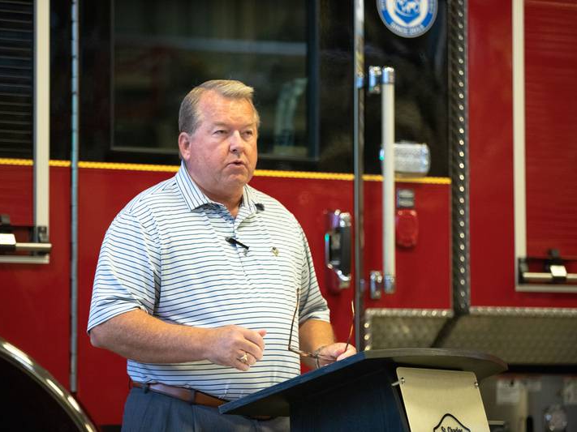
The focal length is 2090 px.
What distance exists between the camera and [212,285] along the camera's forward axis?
527 centimetres

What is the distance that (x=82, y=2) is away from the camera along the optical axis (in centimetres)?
639

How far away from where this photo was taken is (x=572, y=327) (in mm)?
7283

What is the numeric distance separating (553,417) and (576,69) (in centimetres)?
124

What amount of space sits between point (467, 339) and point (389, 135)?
76 centimetres

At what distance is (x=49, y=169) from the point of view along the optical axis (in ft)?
20.4

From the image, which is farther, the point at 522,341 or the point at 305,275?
the point at 522,341

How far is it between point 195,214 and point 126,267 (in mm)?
369

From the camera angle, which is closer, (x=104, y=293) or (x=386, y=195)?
(x=104, y=293)

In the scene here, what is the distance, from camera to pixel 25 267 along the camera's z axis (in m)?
6.12

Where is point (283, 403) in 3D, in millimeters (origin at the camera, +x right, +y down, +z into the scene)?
(-11, 419, 4684)

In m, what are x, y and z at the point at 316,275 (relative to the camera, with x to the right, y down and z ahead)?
(0.09, 0.19, 6.83)

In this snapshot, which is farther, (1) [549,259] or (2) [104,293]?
(1) [549,259]

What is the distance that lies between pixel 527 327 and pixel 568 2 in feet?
3.86

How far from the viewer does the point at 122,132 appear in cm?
646

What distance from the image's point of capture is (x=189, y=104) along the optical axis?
562 cm

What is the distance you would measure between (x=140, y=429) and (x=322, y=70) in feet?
6.77

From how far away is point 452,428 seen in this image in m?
4.40

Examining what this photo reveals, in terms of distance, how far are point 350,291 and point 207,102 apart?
1.49 metres

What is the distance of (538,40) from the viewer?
24.2 feet

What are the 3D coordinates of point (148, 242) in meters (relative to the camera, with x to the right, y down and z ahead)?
(-0.35, 0.07, 5.24)
